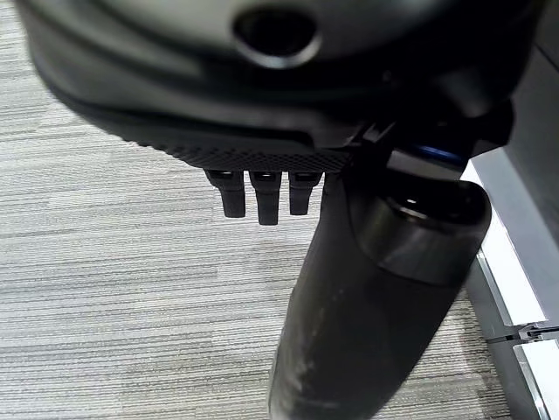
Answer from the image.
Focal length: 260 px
Camera distance of point (115,120) in mm? A rough figure will do. Number only.
=> 56
Camera distance of point (334,275) in mm? A rough figure will do. Number only.
=> 64
Camera distance of point (149,164) in mm? A rough figure will do. Number only.
=> 611
Camera distance of point (193,252) in mm? A rough figure will do. Number only.
=> 507
Camera distance of point (412,396) in mm? A rough figure will do. Number only.
=> 408
